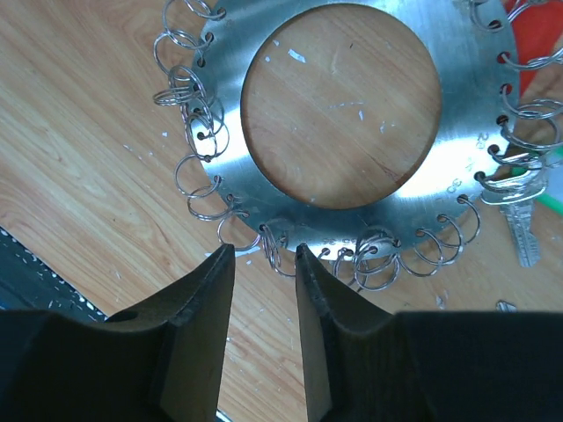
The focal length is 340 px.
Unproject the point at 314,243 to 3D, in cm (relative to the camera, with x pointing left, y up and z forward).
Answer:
(-1.8, -1.7, 17.3)

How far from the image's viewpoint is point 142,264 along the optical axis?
0.213 meters

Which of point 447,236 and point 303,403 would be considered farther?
point 303,403

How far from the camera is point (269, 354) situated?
211 mm

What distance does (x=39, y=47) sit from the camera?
18.0 centimetres

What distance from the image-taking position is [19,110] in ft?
0.647

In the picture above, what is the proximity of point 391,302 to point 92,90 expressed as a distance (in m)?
0.194

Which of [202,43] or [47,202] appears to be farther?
[47,202]

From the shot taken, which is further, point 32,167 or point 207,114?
point 32,167

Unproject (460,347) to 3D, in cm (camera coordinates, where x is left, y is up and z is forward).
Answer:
(-1.7, -1.3, 3.1)

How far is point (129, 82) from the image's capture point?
173mm

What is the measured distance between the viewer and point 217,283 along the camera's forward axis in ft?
0.354

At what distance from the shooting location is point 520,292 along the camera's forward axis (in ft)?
0.518

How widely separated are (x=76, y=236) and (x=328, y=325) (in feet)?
0.685

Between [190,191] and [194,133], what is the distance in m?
0.033

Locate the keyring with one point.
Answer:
[457, 149]

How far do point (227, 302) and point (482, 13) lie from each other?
0.466 ft

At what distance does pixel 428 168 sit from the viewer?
14.6 cm
